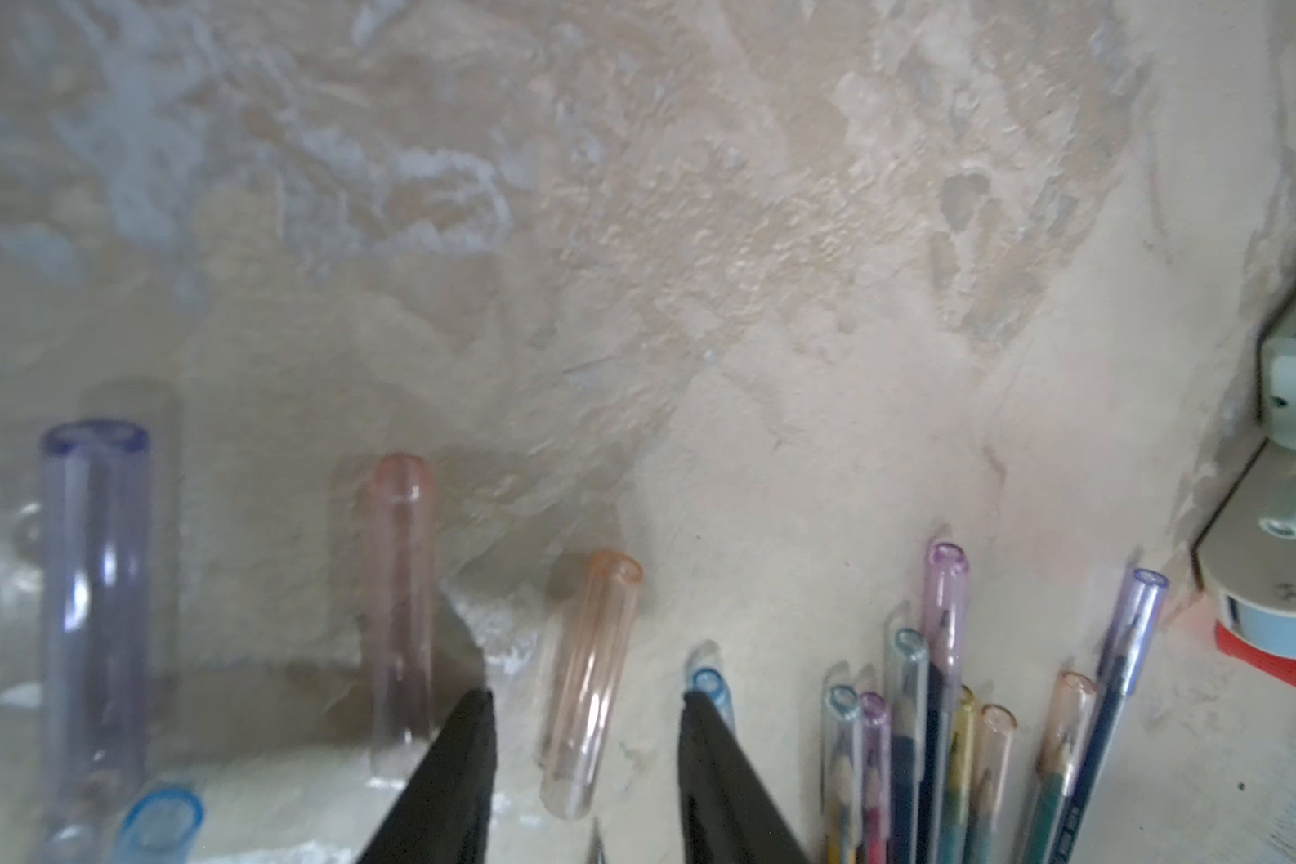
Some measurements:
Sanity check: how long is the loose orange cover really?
2.1 inches
